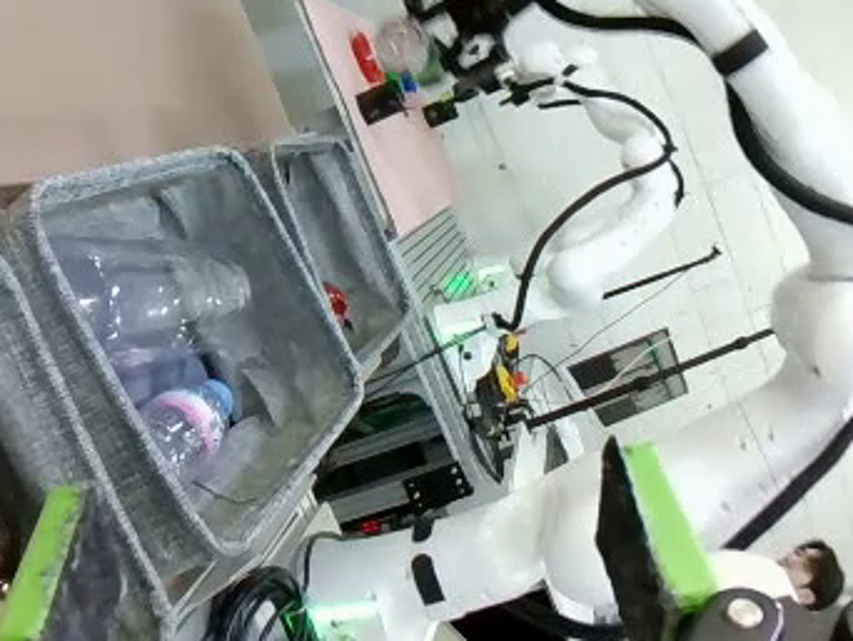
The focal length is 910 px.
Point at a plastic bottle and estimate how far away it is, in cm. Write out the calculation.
Pixel: (188, 420)
Edges: (179, 390), (211, 455)
Size in pixels = √((211 - 179)² + (455 - 390)²) = 72 px
True size ≈ 4.6 cm
Distance = focal length · true size / size in pixels = 910 · 4.6 / 72 = 58.1 cm
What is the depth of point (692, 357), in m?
3.24
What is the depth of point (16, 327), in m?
0.41
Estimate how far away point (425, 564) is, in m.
0.93
